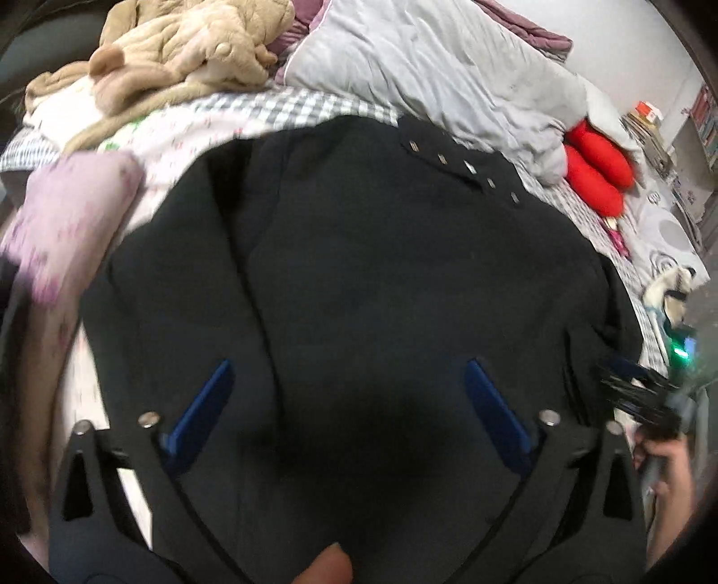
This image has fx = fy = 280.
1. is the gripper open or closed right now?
it's open, with its two jaws wide apart.
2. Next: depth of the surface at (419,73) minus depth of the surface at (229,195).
16.7 centimetres
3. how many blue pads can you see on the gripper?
two blue pads
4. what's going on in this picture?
a black garment with a row of snaps or buttons near its top edge is spread out on a bed, with bedding and a tan plush thing behind it and a gripper in front.
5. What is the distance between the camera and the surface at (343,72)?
40.9 centimetres
